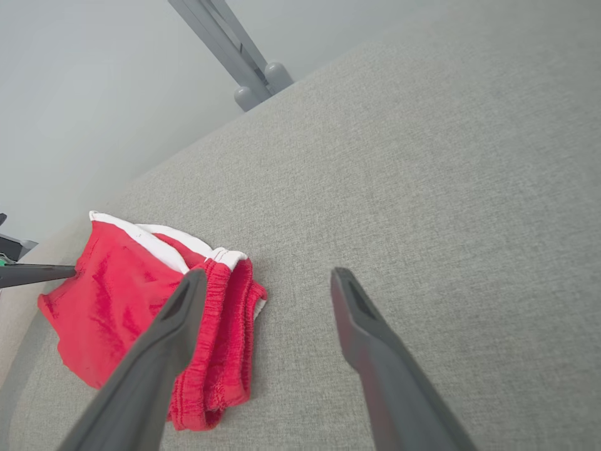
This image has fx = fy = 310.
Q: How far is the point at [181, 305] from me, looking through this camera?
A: Its depth is about 0.083 m.
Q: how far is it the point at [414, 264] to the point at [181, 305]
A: Straight line: 0.149 m.
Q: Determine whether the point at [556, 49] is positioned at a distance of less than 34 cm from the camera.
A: Yes.
